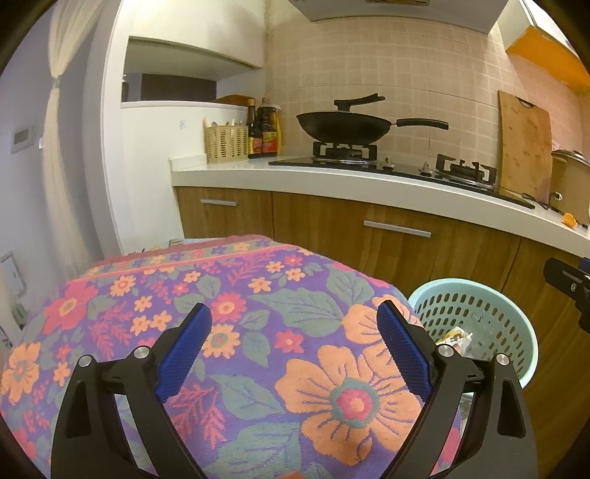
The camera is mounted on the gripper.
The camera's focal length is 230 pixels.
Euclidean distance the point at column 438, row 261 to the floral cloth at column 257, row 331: 398 millimeters
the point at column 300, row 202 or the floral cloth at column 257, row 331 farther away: the point at column 300, row 202
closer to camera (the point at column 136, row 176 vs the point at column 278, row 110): the point at column 136, row 176
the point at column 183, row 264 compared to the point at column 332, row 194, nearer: the point at column 183, row 264
